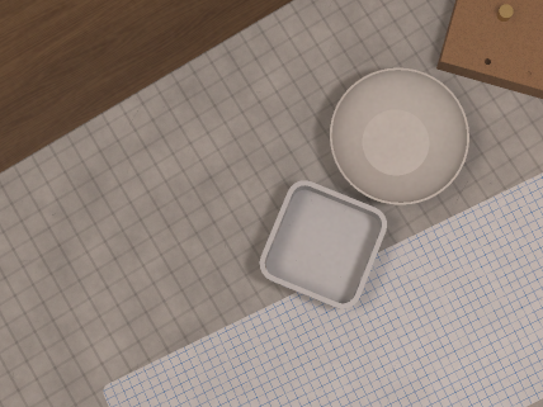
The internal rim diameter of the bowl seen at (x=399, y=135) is 153 mm.
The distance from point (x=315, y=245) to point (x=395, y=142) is 153 mm.
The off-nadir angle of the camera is 7 deg.
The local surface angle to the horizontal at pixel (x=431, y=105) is 42 deg.
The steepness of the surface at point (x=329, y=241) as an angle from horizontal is 0 deg.
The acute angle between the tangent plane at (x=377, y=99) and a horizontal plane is 39 deg.
